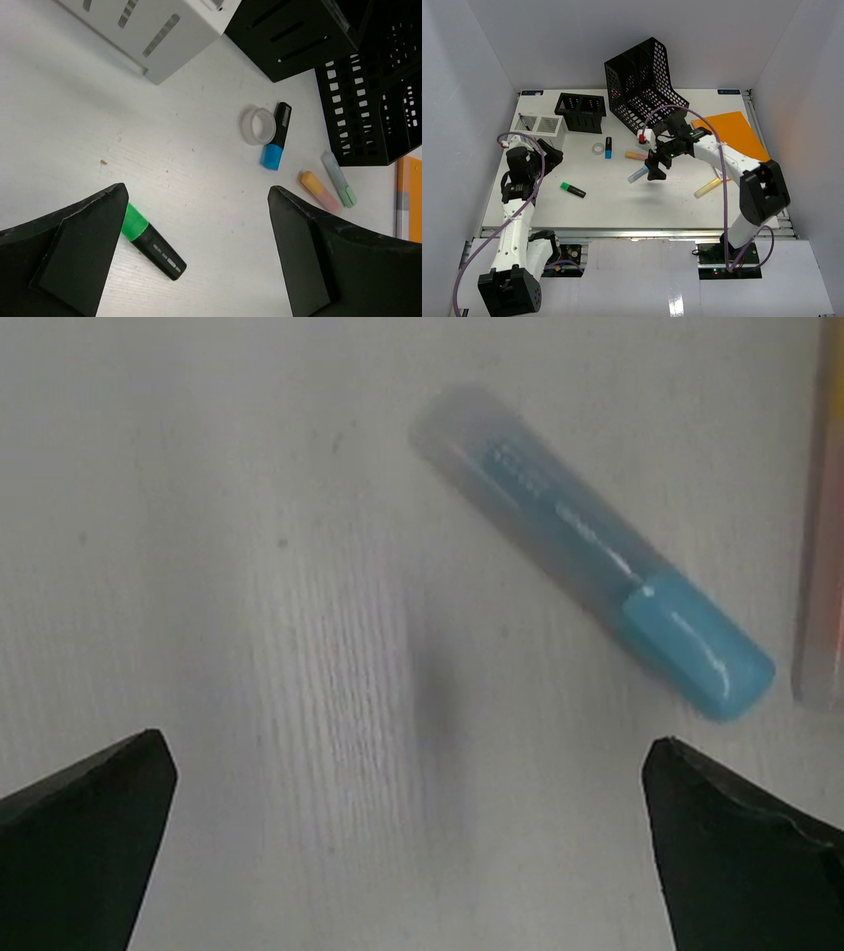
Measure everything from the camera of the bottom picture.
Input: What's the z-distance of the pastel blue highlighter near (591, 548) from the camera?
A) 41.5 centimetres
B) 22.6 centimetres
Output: B)
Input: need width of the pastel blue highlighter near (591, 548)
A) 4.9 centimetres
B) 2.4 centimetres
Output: B)
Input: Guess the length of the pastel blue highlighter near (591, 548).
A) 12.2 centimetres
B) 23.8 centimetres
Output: A)
